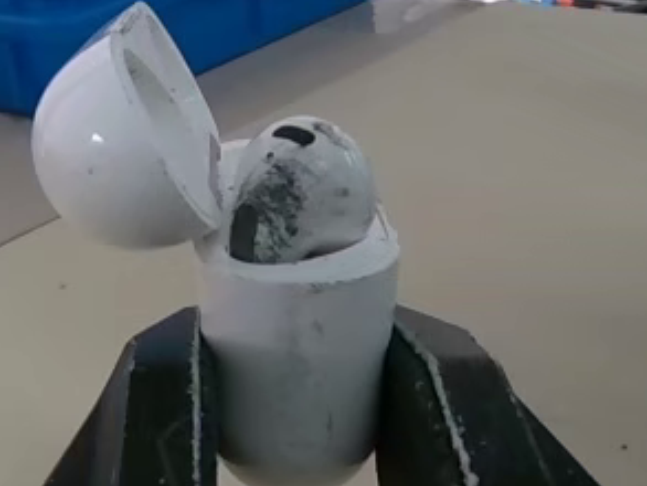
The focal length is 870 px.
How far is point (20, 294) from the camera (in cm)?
30.2
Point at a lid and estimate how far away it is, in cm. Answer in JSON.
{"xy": [124, 142], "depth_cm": 7.3}
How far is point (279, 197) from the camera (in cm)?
7.9
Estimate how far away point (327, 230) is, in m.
0.079
